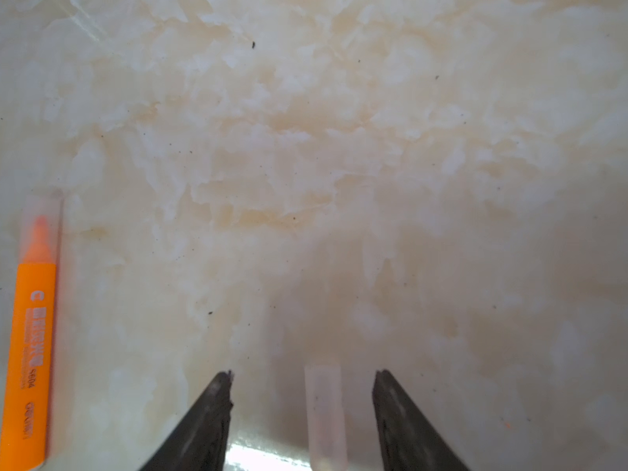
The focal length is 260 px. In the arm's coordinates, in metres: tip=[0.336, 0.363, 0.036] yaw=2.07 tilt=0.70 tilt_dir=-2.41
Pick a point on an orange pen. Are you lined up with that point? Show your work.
Orange pen: at (29, 364)
Going straight down, the gripper lands at: (309, 368)
Offset right in the picture ≈ -0.139 m
Offset up in the picture ≈ 0.000 m
Picture right, in the arm's axes = (cos(yaw), sin(yaw)) = (cos(2.07), sin(2.07)) = (-0.479, 0.878)
Picture up, in the arm's axes = (-sin(yaw), cos(yaw)) = (-0.878, -0.479)
Move = offset right · picture right + offset up · picture up = -0.139 · (-0.479, 0.878) + 0.000 · (-0.878, -0.479) = (0.067, -0.122) m
Target = tip + move = (0.336, 0.363) + (0.067, -0.122) = (0.403, 0.241) m
Distance to move = √(0.067² + (-0.122)²) = 0.139 m
Lined up (within 0.02 m)? 0.139 ≥ 0.02, so no
